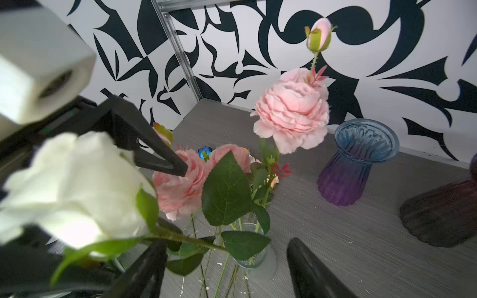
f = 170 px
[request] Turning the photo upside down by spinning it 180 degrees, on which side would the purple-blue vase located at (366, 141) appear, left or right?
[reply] left
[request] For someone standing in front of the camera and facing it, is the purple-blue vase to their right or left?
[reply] left
